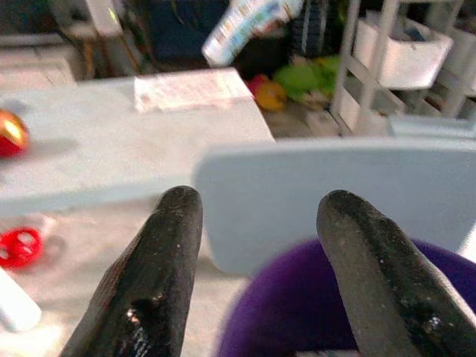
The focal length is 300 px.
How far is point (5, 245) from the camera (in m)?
0.933
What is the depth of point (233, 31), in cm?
108.5
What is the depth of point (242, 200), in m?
0.369
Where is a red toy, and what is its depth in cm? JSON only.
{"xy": [11, 132], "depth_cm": 58.1}
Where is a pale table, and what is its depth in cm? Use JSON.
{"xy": [97, 140], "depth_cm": 66.8}
